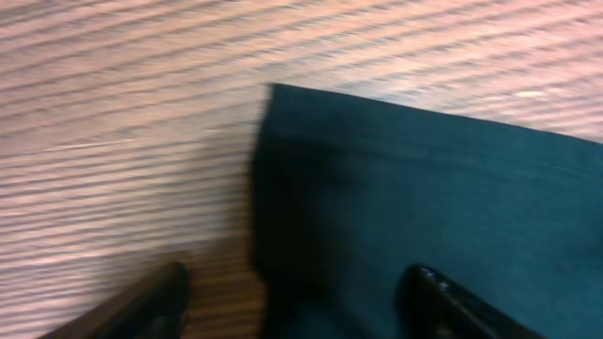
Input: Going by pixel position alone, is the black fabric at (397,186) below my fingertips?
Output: No.
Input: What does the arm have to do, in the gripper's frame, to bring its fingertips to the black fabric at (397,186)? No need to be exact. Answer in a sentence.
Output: Expressed in the hand's own frame, the displacement to the black fabric at (397,186) is 3 cm right, 2 cm up and 2 cm forward.
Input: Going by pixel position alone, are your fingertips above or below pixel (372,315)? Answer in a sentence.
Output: In the photo, the fingertips are above pixel (372,315).
